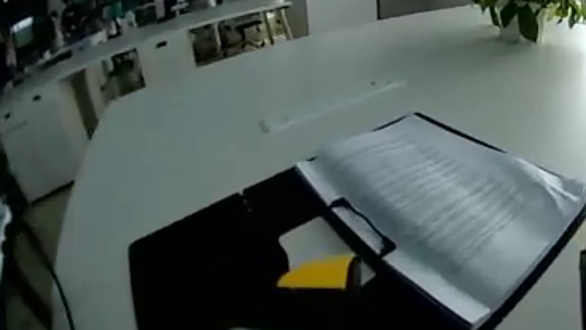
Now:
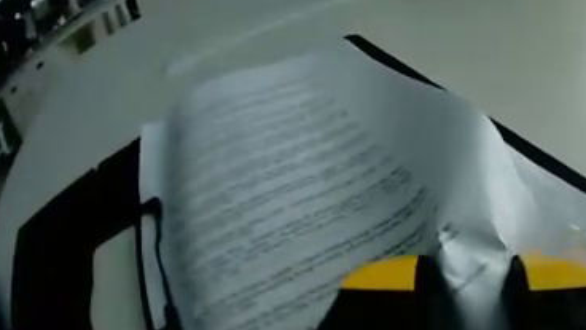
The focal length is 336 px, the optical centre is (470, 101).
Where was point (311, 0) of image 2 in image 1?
[366, 84]
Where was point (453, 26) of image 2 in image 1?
[475, 107]
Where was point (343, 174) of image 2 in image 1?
[456, 175]
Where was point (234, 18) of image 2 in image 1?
[306, 92]
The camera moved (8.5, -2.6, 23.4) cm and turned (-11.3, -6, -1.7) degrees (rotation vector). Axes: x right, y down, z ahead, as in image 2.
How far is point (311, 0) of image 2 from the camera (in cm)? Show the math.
Match in image 1: (366, 84)
Lens distortion: too large to triangulate
Depth ≈ 41.8 cm
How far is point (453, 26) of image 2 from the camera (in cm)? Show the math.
Match in image 1: (475, 107)
Lens distortion: small
With the camera's turn undone = (475, 107) rotated by (11.3, 6, 1.7) degrees = (512, 41)
Disparity in x = 512 - 453 = 59 px
Pixels from centre = 512 - 470 = 42 px
Depth = (focal length × move right - pixels from centre × move ahead) / disparity = (336 × 8.5 - 42 × 23.4) / 59 = (2856 - 982.8) / 59 = 1873.2 / 59 = 31.7 cm
